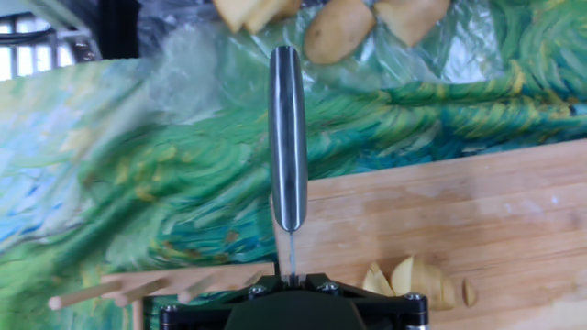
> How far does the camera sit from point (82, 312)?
0.393 m
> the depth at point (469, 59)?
0.404 m
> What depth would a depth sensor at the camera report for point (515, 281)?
0.355 m
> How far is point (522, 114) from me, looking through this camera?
0.376 m
